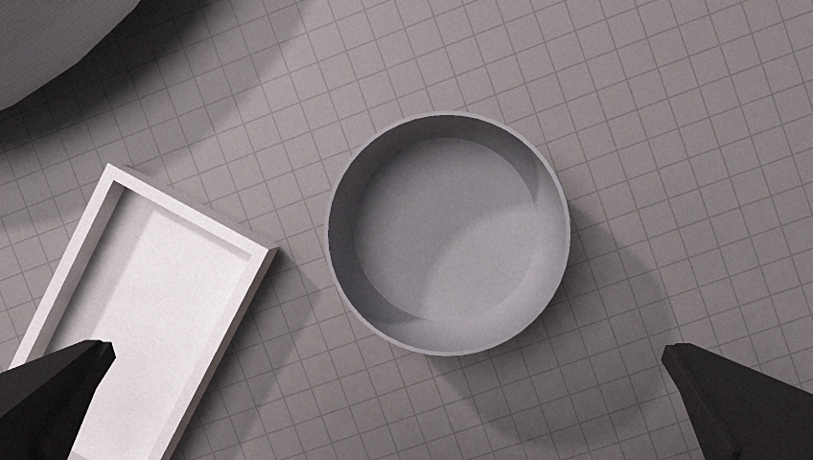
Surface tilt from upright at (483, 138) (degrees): 20°
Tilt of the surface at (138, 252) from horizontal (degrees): 0°
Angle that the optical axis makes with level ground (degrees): 85°
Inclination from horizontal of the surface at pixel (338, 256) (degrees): 83°
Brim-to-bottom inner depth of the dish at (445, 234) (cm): 2.0 centimeters
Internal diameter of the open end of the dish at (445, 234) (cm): 6.3 centimeters
